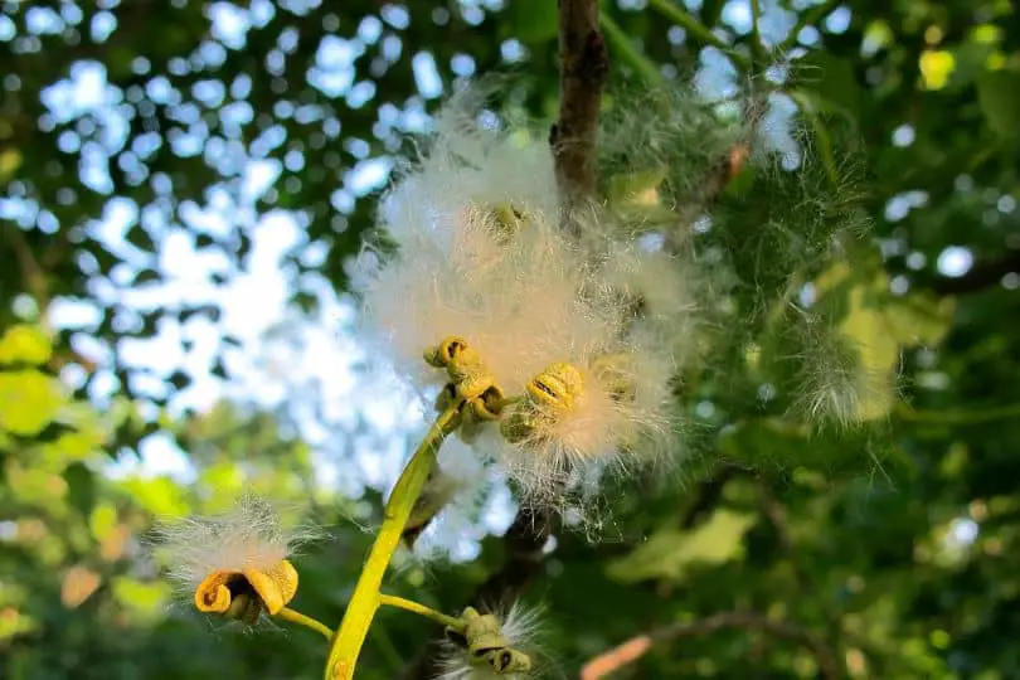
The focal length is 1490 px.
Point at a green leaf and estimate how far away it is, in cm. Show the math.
Location: (685, 549)
Edges: (610, 576), (756, 519)
Size in the image = √((756 − 610)² + (576 − 519)²) = 157 px
Real size ≈ 3.6 cm
Depth = focal length × real size / size in the image = 1490 × 3.6 / 157 = 34.2 cm
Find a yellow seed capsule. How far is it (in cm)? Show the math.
Location: (247, 591)
Edges: (194, 600), (296, 583)
Size in the image = √((296 − 194)² + (600 − 583)²) = 103 px
Real size ≈ 1.1 cm
Depth = focal length × real size / size in the image = 1490 × 1.1 / 103 = 15.9 cm
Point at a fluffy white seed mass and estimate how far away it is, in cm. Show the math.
Location: (523, 305)
Edges: (421, 158), (632, 467)
Size in the image = √((632 − 421)² + (467 − 158)²) = 374 px
Real size ≈ 5.0 cm
Depth = focal length × real size / size in the image = 1490 × 5.0 / 374 = 19.9 cm
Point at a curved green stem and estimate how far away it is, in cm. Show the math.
Location: (422, 611)
Edges: (379, 596), (464, 626)
Size in the image = √((464 − 379)² + (626 − 596)²) = 90 px
Real size ≈ 1.0 cm
Depth = focal length × real size / size in the image = 1490 × 1.0 / 90 = 16.6 cm
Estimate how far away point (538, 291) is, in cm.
19.6
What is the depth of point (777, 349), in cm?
22.3
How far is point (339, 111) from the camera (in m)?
0.401
